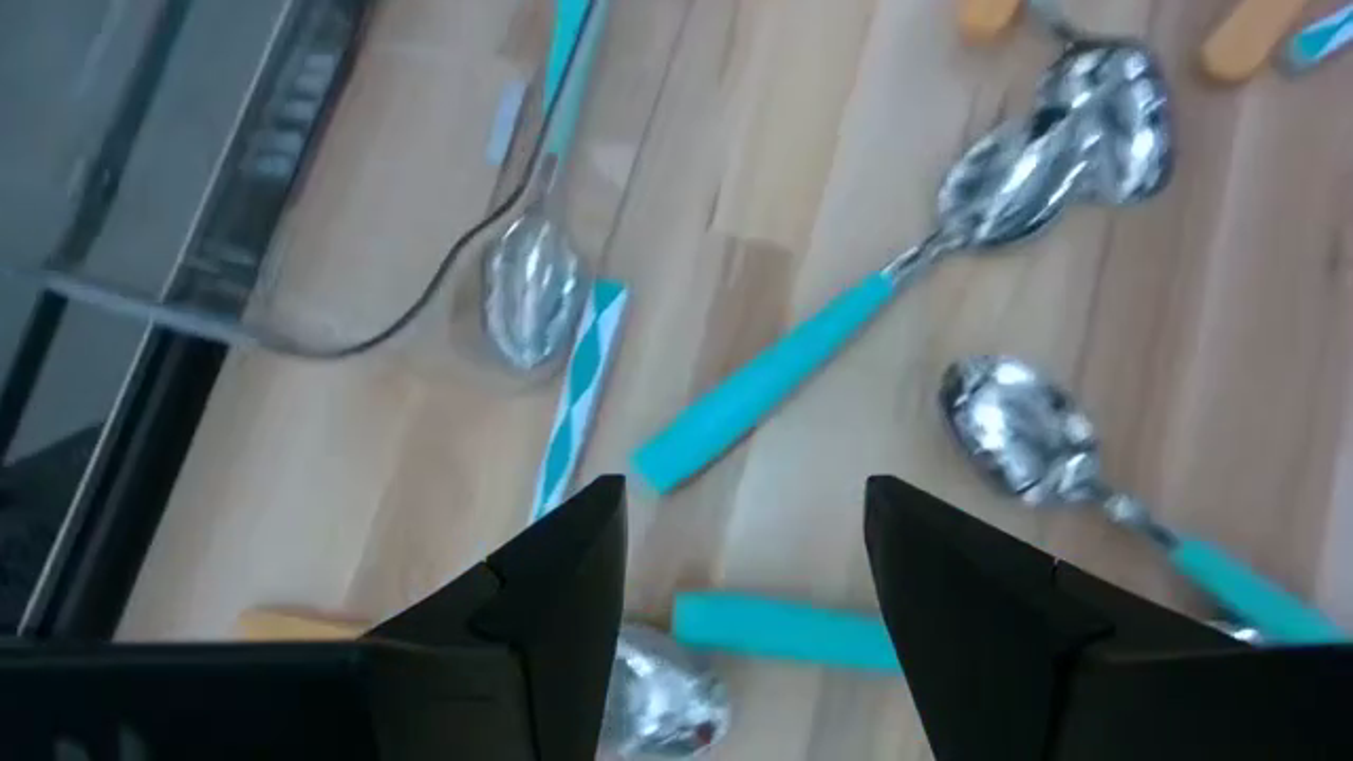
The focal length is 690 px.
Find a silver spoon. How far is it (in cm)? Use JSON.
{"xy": [1022, 425], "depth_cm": 21.2}
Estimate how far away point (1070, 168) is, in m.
0.23
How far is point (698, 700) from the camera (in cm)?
21.4
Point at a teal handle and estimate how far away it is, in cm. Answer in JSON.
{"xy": [726, 413], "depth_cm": 23.6}
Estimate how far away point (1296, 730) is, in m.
0.04
